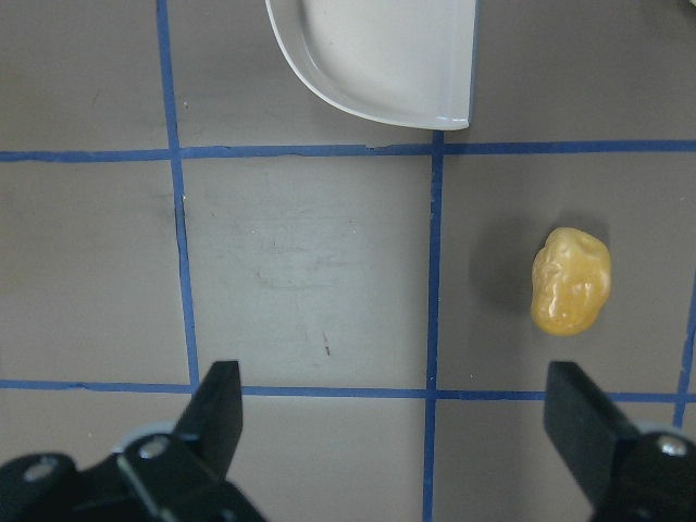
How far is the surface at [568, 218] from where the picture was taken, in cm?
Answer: 45.0 cm
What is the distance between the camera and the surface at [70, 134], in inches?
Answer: 17.9 in
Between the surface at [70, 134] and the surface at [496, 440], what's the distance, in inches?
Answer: 19.2 in
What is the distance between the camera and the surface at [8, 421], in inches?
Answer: 20.1 in
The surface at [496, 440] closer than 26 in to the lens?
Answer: yep
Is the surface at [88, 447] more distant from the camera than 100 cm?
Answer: nope
